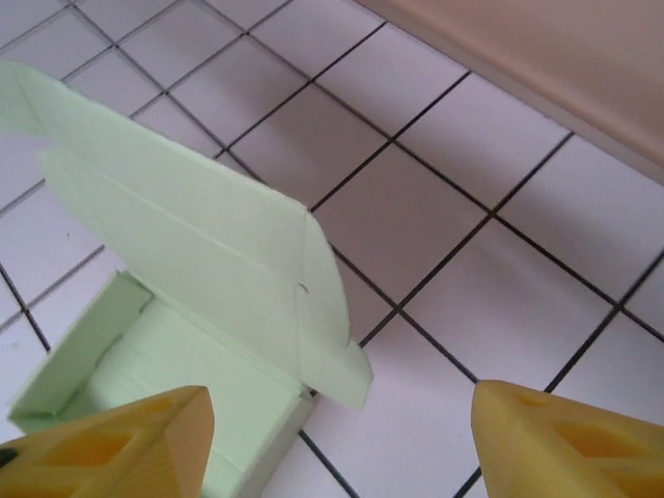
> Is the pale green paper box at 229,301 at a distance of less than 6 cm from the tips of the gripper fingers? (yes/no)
no
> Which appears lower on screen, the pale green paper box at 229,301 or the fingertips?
the fingertips
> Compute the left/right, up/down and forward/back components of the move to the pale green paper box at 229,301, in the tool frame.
5.4 cm to the left; 4.1 cm down; 10.6 cm forward
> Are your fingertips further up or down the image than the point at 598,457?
up
